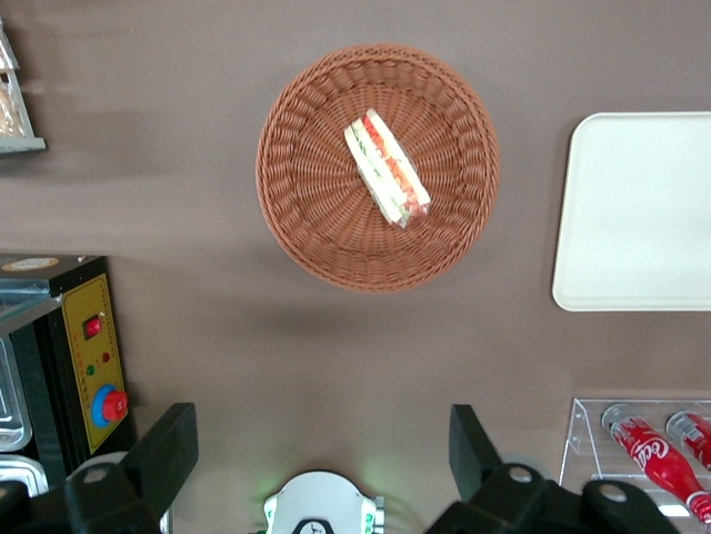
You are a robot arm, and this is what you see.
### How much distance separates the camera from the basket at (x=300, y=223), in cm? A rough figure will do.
58 cm

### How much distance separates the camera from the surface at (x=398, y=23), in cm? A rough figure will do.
52 cm

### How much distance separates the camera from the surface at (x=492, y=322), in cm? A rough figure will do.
63 cm

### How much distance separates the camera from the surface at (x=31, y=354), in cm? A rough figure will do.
50 cm

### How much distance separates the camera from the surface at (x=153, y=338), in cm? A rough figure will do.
65 cm

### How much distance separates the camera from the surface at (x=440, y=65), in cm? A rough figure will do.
48 cm

